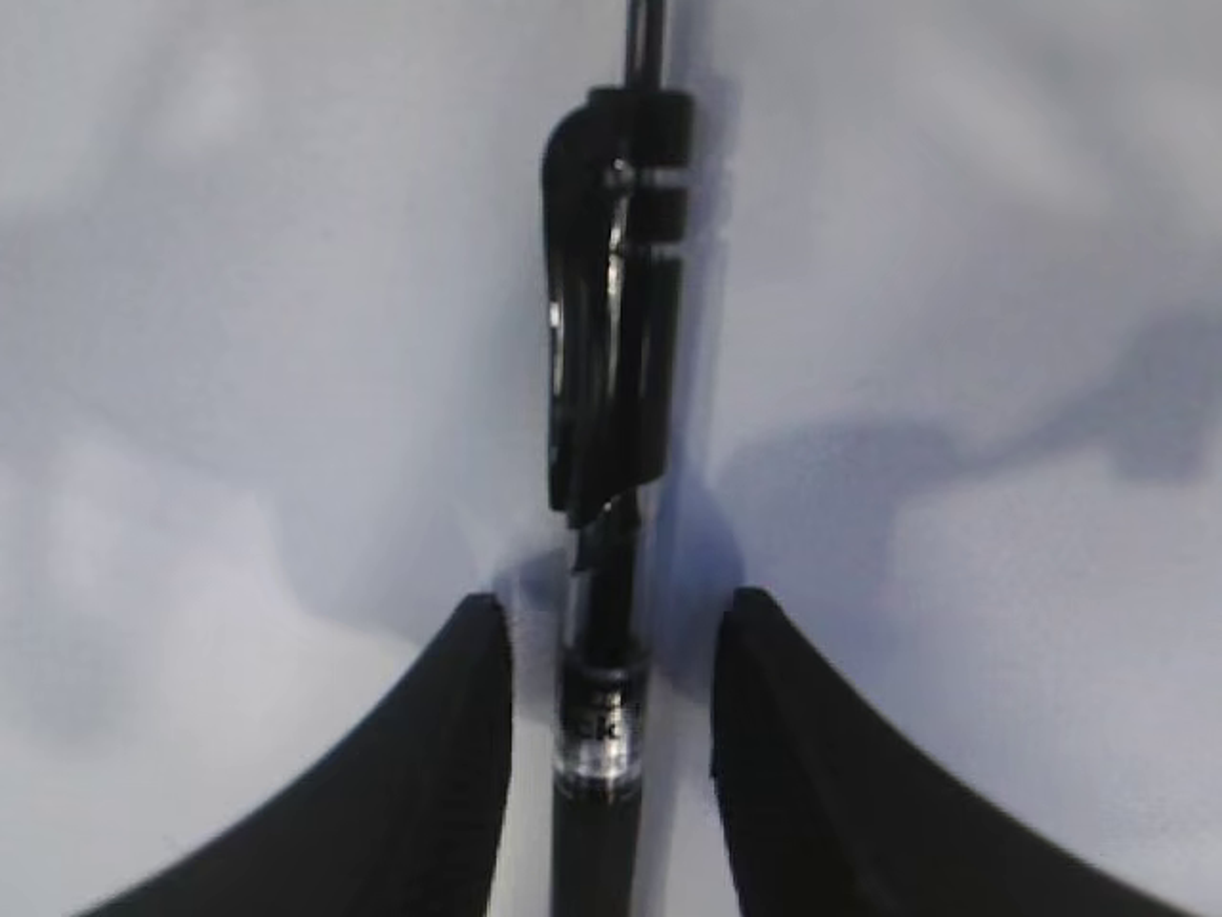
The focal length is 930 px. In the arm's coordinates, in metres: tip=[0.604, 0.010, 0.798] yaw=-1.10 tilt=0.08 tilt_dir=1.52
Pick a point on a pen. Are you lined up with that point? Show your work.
Pen: at (608, 440)
Where the gripper would land: (606, 619)
Offset right in the picture ≈ 0.000 m
Offset up in the picture ≈ 0.027 m
Picture right, in the arm's axes = (cos(yaw), sin(yaw)) = (cos(-1.10), sin(-1.10)) = (0.454, -0.891)
Picture up, in the arm's axes = (-sin(yaw), cos(yaw)) = (0.891, 0.454)
Move = offset right × picture right + offset up × picture up = 0.000 × (0.454, -0.891) + 0.027 × (0.891, 0.454) = (0.024, 0.012) m
New position = tip + move = (0.604, 0.010) + (0.024, 0.012) = (0.628, 0.022) m
Length of the move = √(0.024² + 0.012²) = 0.027 m
Lined up (within 0.02 m)? 0.027 ≥ 0.02, so no
